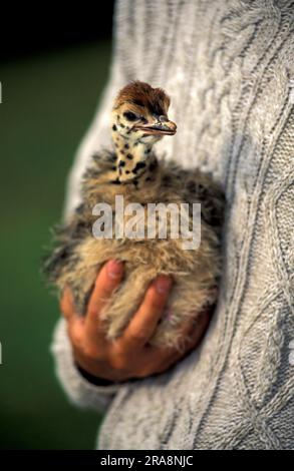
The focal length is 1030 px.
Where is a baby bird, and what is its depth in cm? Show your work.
Location: (140, 250)
Edges: (138, 81), (153, 344)
Size in the image = √((153 − 138)² + (344 − 81)²) = 263 px
Physical size ≈ 24.0 cm
Distance from the camera = focal length × physical size ÷ size in the image = 1030 × 24.0 ÷ 263 = 94.0 cm
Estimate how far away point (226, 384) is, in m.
0.91
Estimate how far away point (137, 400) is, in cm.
103.0
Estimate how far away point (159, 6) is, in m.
1.05
